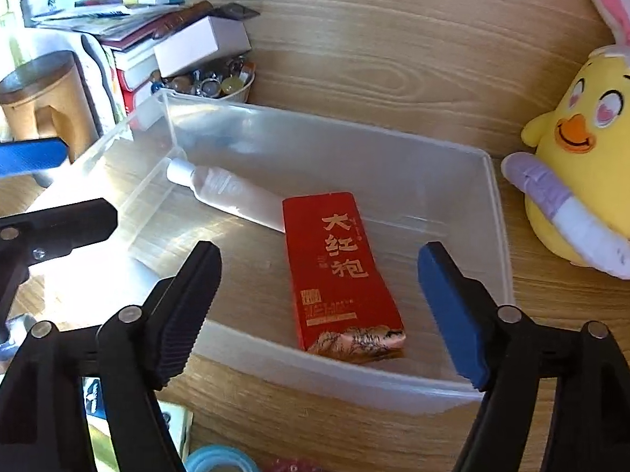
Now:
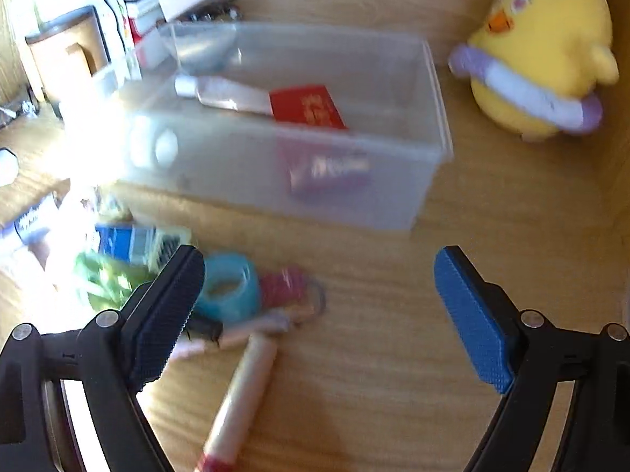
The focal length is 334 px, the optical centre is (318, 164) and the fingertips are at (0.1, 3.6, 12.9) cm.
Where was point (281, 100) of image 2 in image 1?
[297, 213]
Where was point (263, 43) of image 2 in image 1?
[277, 132]
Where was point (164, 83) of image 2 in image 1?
[155, 165]
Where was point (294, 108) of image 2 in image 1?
[313, 227]
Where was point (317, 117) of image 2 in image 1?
[341, 245]
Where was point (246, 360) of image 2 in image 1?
out of view
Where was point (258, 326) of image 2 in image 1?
out of view
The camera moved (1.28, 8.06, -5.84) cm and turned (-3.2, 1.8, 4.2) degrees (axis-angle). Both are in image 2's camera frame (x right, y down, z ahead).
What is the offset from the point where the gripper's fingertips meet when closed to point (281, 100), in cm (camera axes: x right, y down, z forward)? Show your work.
In image 1: (297, 213)
Lens distortion: small
Without the rotation = (297, 213) rotated by (3.2, -1.8, -4.2) degrees = (290, 196)
Shift in y = 196 − 100 = 96 px
Pixels from centre = 196 − 164 = 32 px
Depth = (focal length × move down − pixels from centre × move ahead) ÷ shift = (334 × 8.06 − 32 × (-5.84)) ÷ 96 = (2692.04 − (-186.88)) ÷ 96 = 2878.92 ÷ 96 = 30.0 cm
Right of the camera = (x − centre x) × depth ÷ focal length = (281 − 318) × 30.0 ÷ 334 = -3.3 cm
Down from the camera = (y − centre y) × depth ÷ focal length = (100 − 164) × 30.0 ÷ 334 = -5.7 cm
Offset = (right, down, depth) − fingertips = (-3.3, -5.7, 30.0) − (0.1, 3.6, 12.9) = (-3.4, -9.3, 17.1) cm
Between the fingers? no
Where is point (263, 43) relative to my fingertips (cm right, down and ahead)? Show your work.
In image 1: (277, 132)
Lens distortion: too large to triangulate
Estimated depth ≈ 29.7 cm
Right of the camera ≈ -5.2 cm
Down from the camera ≈ -11.4 cm
Offset = (right, down, depth) − fingertips = (-5.2, -11.4, 29.7) − (0.1, 3.6, 12.9) = (-5.3, -15.0, 16.8) cm
Between the fingers? no
